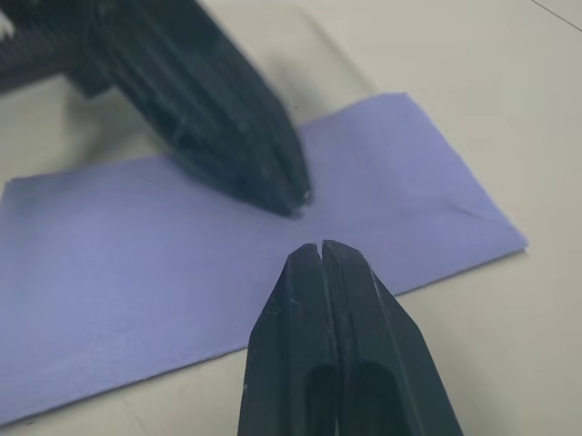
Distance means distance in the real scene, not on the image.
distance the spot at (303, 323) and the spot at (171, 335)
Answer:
41 millimetres
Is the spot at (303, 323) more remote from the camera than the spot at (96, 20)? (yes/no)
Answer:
no
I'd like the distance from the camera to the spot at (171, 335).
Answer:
87 millimetres
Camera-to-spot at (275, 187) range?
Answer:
100 millimetres
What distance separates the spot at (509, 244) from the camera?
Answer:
103 millimetres
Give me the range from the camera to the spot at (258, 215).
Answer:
108 millimetres
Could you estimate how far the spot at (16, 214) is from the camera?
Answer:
106 millimetres
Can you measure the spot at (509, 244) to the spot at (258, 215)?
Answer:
74 millimetres
